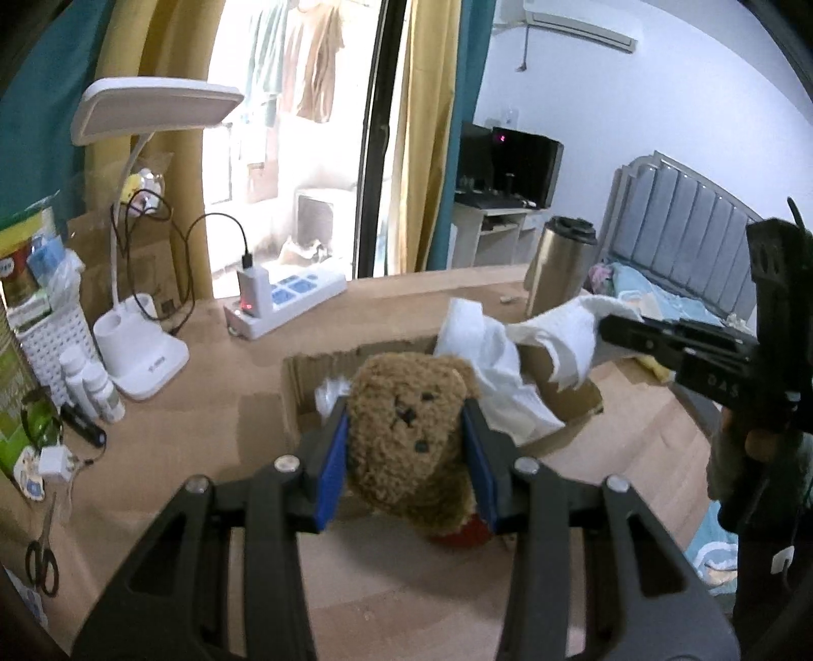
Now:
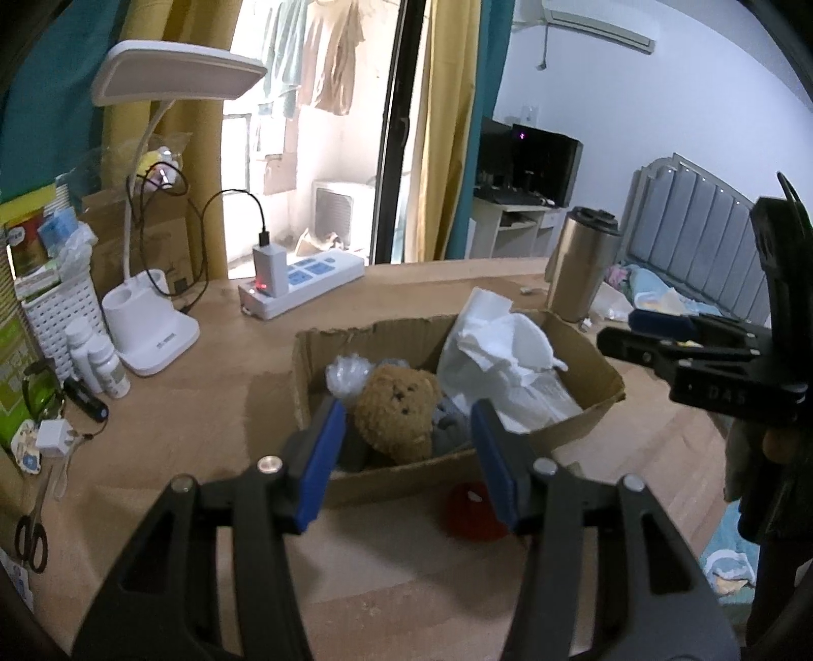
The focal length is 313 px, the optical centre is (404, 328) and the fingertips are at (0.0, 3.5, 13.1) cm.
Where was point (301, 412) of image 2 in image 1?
[291, 431]
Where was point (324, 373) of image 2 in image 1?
[313, 395]
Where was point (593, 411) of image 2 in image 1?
[571, 425]
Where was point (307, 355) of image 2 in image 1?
[295, 378]
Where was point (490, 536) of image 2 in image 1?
[472, 543]
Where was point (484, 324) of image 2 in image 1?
[465, 336]
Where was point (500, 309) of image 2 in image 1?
[480, 321]
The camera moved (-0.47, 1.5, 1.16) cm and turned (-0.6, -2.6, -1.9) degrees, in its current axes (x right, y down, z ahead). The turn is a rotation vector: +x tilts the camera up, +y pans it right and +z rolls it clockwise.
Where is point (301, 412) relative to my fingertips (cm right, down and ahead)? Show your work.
In image 1: (291, 431)
Lens distortion: too large to triangulate
Estimated depth ≈ 17.6 cm
Right of the camera ≈ -6.2 cm
Down from the camera ≈ 5.0 cm
From the fingertips = (right, down, depth) - fingertips = (-6.2, 5.0, 17.6) - (0.0, 3.5, 13.1) = (-6.2, 1.5, 4.5) cm
Is that point where the fingertips would close? no
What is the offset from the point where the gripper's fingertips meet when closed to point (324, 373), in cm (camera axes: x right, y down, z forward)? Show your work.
In image 1: (313, 395)
Lens distortion: too large to triangulate
Estimated depth ≈ 25.7 cm
Right of the camera ≈ -6.7 cm
Down from the camera ≈ 3.8 cm
From the fingertips = (right, down, depth) - fingertips = (-6.7, 3.8, 25.7) - (0.0, 3.5, 13.1) = (-6.7, 0.3, 12.6) cm
Is that point where the fingertips would close? no
